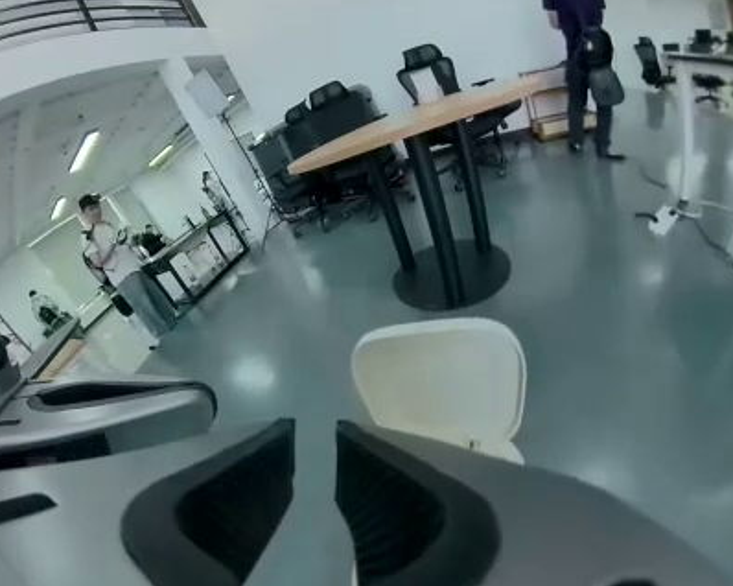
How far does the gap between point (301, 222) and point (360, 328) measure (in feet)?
6.517

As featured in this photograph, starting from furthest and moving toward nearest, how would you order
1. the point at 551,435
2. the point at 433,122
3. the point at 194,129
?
the point at 194,129 > the point at 551,435 > the point at 433,122

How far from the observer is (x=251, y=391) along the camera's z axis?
1.181 metres

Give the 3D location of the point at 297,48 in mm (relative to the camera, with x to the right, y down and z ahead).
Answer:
(-637, -2659, 2366)

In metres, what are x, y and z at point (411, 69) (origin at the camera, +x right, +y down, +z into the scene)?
(0.427, -1.779, 1.898)

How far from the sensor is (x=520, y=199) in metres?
1.641

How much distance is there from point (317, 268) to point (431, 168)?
1.183 metres

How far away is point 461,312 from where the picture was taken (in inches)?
44.25

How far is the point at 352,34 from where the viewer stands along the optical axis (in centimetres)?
219.9

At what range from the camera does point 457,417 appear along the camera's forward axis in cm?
35.5

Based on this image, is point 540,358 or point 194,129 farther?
point 194,129

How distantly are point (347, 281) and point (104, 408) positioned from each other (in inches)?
60.55

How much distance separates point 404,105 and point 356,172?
1233mm

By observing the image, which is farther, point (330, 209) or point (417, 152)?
point (330, 209)

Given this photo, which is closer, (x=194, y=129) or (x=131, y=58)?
(x=131, y=58)

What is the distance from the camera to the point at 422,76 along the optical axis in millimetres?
933

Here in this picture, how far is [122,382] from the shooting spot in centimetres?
11.5

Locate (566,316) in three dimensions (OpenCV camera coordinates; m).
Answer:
(0.722, 0.082, 0.926)

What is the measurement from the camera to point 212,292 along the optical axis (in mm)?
2345

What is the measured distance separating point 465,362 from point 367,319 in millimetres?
1006

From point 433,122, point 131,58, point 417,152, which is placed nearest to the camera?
point 433,122

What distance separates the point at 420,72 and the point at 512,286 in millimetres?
925

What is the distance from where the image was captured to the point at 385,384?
33.4 centimetres
